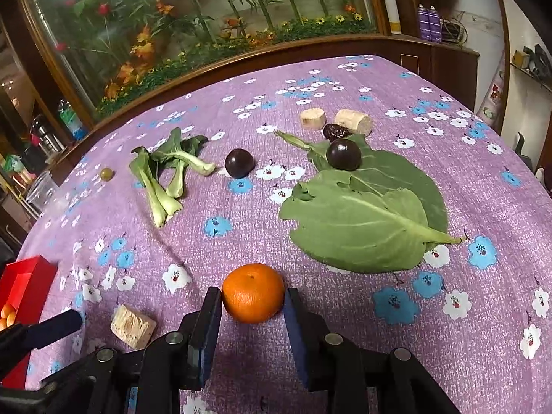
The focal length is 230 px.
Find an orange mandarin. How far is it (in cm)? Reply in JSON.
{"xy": [252, 292], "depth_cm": 11.1}
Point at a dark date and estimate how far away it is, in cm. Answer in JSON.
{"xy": [335, 132], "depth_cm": 19.9}
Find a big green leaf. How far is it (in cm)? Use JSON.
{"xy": [364, 214], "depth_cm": 13.8}
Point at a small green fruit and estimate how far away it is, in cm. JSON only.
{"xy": [107, 174], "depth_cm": 34.0}
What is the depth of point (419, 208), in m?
0.131
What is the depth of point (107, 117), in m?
1.129
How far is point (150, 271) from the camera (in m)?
0.177
